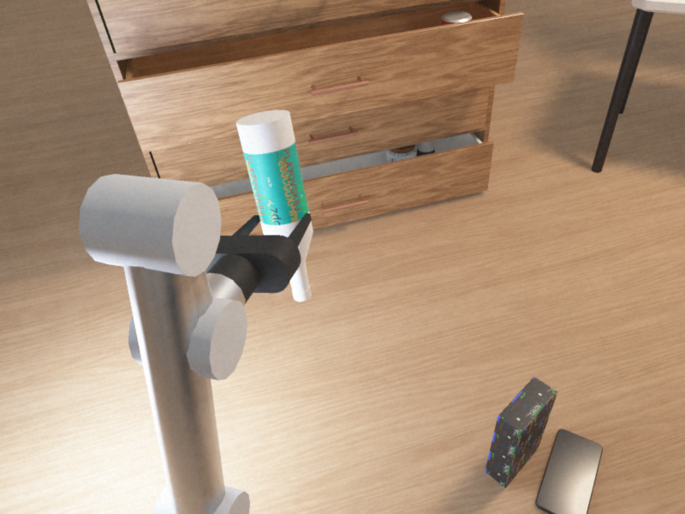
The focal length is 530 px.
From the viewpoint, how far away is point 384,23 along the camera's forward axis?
1.245m

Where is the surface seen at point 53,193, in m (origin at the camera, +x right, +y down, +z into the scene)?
(-0.876, -0.193, 1.596)

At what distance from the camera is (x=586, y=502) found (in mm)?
811

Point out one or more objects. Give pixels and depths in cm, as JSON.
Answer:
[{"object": "box", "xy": [520, 431], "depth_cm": 73.4}, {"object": "bottle", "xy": [277, 182], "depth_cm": 74.5}, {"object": "phone", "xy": [569, 475], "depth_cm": 84.4}]

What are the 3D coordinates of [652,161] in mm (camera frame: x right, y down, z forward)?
(884, -272, 1500)

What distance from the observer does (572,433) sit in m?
0.896

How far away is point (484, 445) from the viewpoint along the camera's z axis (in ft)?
2.950

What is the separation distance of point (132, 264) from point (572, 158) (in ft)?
4.599

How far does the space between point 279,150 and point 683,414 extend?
823 millimetres

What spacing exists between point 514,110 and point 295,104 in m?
0.995

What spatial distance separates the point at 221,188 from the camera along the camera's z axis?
4.793 ft

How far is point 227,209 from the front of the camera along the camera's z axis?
1.244m

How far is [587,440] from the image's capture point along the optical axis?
0.885m

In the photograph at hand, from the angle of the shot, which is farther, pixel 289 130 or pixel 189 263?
pixel 289 130

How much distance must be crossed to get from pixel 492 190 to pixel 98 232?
46.67 inches

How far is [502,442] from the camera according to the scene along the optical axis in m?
0.781

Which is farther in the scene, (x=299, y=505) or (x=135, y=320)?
(x=299, y=505)

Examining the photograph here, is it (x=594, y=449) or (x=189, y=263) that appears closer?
(x=189, y=263)
